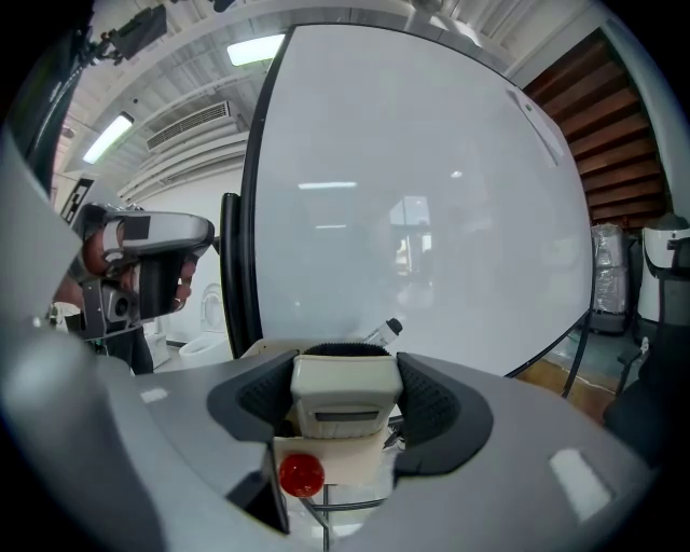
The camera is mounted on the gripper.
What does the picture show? A fisheye view shows a gripper holding a pale block with a dark pad near a blank whiteboard, with another handheld device at the left.
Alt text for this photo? A gripper holds an eraser-like object in front of a large whiteboard.
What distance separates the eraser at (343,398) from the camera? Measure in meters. Its depth is about 0.065 metres.
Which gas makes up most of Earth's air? Nitrogen makes up most of Earth's air.
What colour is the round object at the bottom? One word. Red
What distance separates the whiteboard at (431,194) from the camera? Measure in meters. 0.184 metres from the camera.
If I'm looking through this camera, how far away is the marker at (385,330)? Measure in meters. 0.125 metres from the camera.
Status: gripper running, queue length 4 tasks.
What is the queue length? The queue length is 4 tasks.
